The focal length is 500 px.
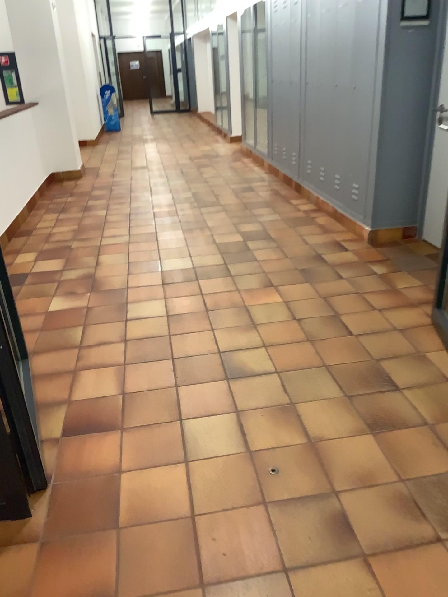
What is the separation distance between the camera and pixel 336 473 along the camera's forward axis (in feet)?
5.91

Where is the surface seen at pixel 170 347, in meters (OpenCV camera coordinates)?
(-0.28, 0.30, 2.66)

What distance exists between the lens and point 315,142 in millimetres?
4875

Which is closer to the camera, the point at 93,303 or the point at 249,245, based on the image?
the point at 93,303

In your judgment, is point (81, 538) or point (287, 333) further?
point (287, 333)

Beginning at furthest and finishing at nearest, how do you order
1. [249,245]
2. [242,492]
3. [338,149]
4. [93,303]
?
[338,149], [249,245], [93,303], [242,492]

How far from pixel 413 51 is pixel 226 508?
333 cm

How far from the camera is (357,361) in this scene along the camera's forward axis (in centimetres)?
247

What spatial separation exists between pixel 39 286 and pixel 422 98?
3097 mm

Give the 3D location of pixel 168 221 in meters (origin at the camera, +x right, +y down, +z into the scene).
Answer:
(-0.53, -0.68, 4.80)

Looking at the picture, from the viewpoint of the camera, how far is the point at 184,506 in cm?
170

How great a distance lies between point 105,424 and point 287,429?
2.52ft

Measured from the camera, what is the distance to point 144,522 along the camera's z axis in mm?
1649

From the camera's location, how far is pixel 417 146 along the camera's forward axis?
150 inches

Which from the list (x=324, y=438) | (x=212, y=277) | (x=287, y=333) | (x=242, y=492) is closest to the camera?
(x=242, y=492)

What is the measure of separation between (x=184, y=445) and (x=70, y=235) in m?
3.08

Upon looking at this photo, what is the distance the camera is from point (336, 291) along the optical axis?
3.22m

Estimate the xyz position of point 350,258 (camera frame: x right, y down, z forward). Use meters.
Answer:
(0.95, -0.25, 3.73)

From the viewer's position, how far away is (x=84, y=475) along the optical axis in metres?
1.86

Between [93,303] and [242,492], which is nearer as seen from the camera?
[242,492]

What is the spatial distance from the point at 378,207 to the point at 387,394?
2082 millimetres

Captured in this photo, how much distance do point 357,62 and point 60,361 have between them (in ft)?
10.4

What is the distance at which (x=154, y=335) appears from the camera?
278 centimetres
